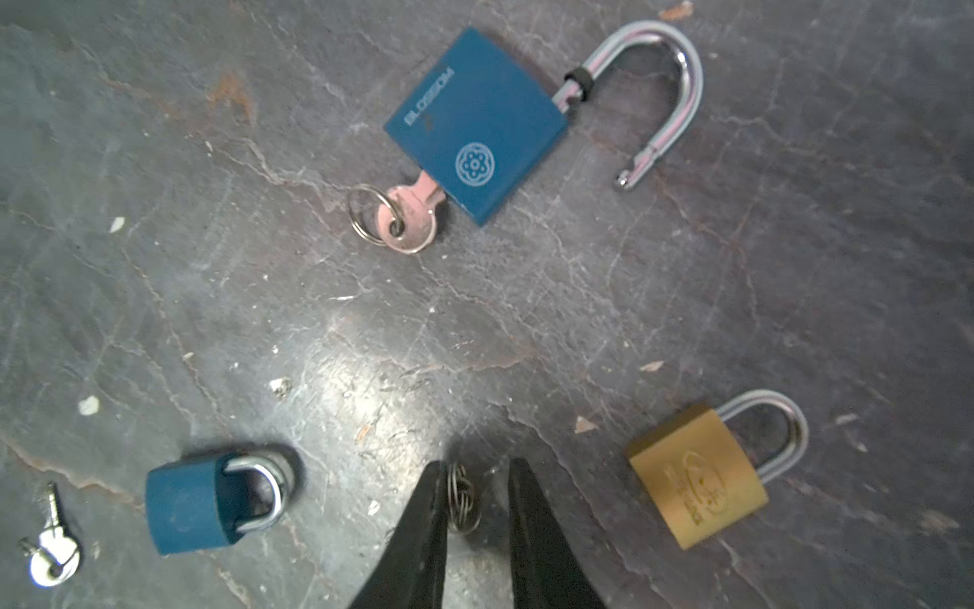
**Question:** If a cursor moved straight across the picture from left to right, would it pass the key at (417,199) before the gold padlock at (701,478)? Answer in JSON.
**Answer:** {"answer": "yes"}

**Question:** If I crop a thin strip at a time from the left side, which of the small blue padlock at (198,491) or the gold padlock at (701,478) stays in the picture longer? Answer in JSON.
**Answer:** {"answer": "the gold padlock"}

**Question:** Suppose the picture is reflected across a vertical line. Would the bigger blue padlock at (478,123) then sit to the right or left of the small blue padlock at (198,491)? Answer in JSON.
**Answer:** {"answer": "left"}

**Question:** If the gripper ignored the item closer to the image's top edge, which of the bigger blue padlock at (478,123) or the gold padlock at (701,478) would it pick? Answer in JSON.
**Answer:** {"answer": "the gold padlock"}

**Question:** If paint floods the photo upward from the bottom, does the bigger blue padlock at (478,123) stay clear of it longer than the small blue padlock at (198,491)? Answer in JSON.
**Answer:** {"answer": "yes"}

